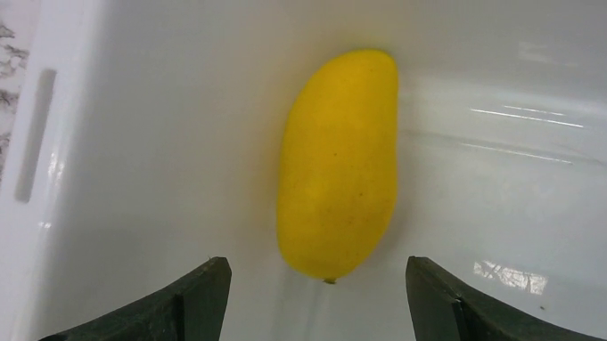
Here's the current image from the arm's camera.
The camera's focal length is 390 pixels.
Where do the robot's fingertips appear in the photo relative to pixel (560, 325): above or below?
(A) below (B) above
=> (B)
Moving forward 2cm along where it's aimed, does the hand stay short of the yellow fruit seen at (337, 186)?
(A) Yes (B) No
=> (A)
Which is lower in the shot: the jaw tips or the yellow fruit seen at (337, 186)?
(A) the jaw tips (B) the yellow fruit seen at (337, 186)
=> (A)
